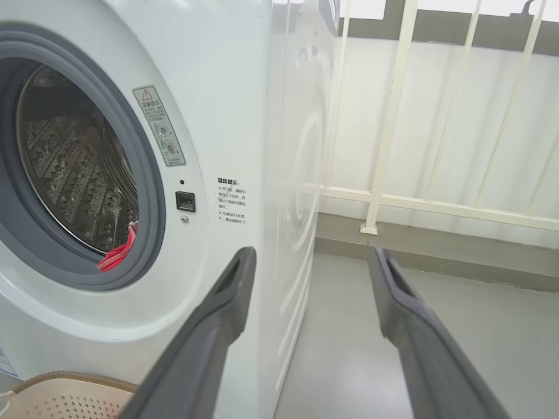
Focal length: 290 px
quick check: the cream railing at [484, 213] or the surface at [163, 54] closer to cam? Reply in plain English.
That's the surface at [163, 54].

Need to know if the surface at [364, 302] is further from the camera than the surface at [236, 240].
yes

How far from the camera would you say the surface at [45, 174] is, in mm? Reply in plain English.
The depth is 524 millimeters.

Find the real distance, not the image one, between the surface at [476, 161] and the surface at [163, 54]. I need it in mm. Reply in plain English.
Looks like 1113 millimeters.

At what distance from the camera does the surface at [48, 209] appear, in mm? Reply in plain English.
Its depth is about 503 millimeters.

